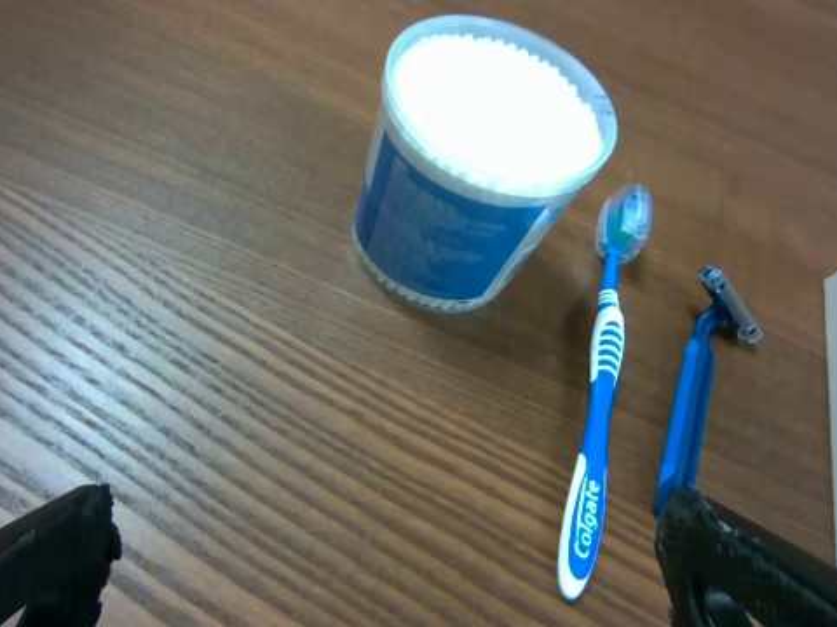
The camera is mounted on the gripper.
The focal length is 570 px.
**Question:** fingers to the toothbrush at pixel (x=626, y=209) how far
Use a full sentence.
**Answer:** Measured at the fingertips, my distance to the toothbrush at pixel (x=626, y=209) is 219 mm.

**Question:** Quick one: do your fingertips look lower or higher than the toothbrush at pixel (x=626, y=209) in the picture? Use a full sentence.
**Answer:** In the picture, the fingertips appear lower than the toothbrush at pixel (x=626, y=209).

